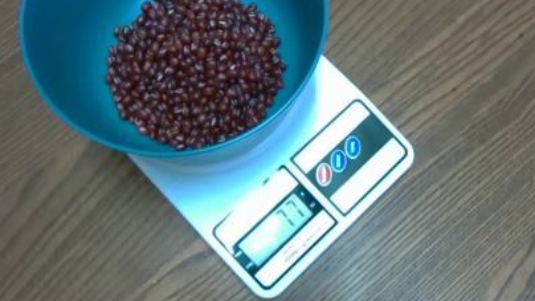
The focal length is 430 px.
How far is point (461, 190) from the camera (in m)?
0.323
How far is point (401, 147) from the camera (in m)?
0.312
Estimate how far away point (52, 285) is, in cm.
29.9
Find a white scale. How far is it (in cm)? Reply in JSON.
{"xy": [310, 203], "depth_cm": 29.9}
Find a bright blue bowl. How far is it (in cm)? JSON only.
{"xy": [172, 47], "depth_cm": 28.2}
